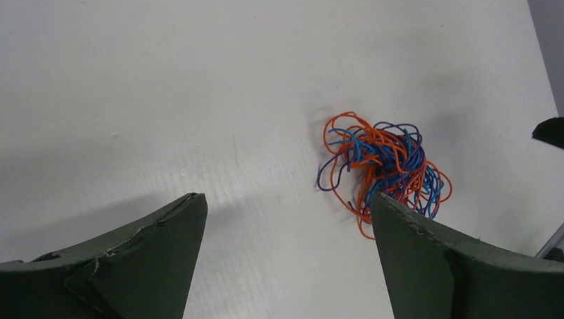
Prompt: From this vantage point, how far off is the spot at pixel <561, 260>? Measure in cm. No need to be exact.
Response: 46 centimetres, roughly.

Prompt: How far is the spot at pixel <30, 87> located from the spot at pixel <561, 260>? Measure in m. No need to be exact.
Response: 0.67 metres or so.

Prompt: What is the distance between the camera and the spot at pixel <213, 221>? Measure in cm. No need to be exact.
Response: 22 centimetres.

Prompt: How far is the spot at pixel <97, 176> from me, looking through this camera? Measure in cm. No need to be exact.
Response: It's roughly 19 centimetres from the lens.

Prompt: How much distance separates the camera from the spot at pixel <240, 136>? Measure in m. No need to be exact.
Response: Roughly 0.23 metres from the viewpoint.

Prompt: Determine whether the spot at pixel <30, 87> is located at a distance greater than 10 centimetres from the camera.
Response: yes

